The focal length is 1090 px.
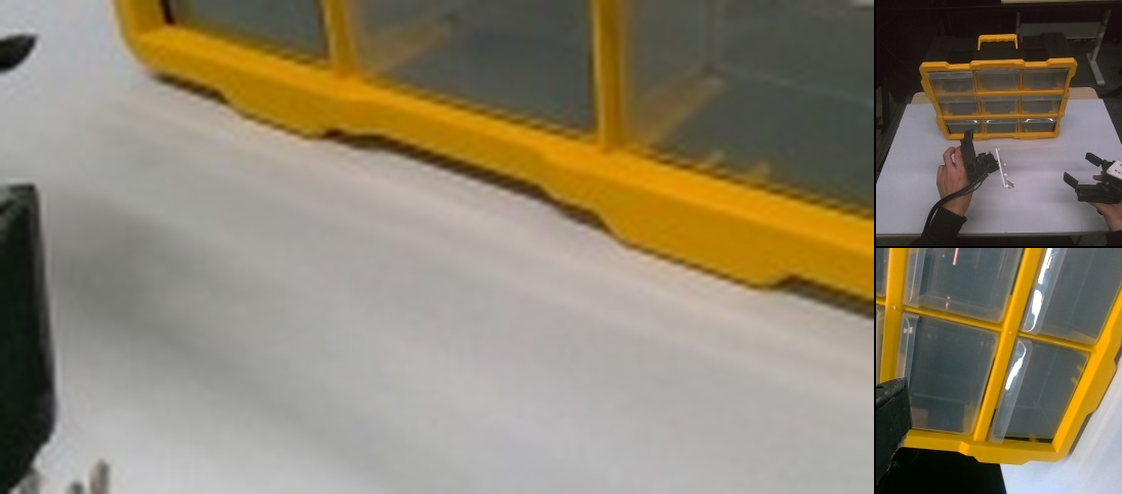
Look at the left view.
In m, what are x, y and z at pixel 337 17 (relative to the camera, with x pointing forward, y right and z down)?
(0.397, -0.037, -0.085)

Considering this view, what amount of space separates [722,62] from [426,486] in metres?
0.139

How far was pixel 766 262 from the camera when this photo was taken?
0.303 m

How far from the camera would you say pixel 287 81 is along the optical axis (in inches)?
16.63

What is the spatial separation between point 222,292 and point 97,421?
0.199ft

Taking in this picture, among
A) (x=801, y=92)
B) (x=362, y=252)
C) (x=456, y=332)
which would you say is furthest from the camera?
(x=362, y=252)

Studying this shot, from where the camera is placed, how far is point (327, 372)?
30.6 centimetres

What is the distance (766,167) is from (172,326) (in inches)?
7.15

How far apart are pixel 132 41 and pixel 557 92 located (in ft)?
0.747

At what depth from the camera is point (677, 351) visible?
0.957 feet

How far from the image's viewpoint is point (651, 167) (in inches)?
12.87

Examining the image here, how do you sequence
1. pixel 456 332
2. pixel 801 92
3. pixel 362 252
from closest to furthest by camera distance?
pixel 801 92 → pixel 456 332 → pixel 362 252

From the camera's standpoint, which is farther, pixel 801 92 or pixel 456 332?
pixel 456 332

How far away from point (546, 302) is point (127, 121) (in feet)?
0.759

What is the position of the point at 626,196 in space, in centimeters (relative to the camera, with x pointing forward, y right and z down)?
(32.8, 5.8, -1.6)

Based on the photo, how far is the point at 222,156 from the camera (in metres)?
0.427

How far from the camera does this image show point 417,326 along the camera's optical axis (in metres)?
0.318

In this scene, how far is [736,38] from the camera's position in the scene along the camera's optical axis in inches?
11.44

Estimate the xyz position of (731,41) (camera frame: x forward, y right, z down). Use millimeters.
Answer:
(292, 81, -56)

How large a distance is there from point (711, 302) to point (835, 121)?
61 millimetres

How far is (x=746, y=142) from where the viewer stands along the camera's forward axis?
1.000ft

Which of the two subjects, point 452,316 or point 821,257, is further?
point 452,316
